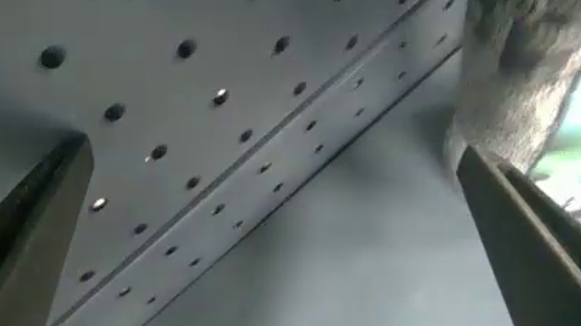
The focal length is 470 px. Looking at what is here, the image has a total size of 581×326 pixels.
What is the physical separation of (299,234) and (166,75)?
11.8 centimetres

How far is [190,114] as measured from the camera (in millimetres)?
136

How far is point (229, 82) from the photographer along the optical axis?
0.454ft

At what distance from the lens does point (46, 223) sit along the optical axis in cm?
9.1

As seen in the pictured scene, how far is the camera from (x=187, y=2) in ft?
0.358

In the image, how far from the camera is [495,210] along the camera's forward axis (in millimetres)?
112

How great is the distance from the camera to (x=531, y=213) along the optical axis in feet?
0.331

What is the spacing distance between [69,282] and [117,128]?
6.6 centimetres

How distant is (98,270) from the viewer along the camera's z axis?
160mm

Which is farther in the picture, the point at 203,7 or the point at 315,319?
the point at 315,319

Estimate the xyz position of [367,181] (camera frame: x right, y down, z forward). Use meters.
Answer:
(0.035, 0.009, 0.222)

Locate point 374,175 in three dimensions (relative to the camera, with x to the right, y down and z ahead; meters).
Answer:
(0.038, 0.006, 0.222)

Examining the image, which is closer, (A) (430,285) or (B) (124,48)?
(B) (124,48)

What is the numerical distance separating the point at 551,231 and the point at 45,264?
4.04 inches

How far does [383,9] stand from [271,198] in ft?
0.296

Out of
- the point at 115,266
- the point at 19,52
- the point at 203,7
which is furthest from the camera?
the point at 115,266

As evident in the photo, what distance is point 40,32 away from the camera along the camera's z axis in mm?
89

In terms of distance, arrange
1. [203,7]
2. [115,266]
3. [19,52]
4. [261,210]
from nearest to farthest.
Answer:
[19,52], [203,7], [115,266], [261,210]

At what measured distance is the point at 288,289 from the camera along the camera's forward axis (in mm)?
209

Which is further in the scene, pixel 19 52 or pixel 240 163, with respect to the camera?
pixel 240 163

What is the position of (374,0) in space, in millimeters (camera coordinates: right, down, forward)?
(27, -53, 160)

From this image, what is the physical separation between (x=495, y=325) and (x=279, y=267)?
0.089 metres

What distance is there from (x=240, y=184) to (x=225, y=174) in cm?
1.4
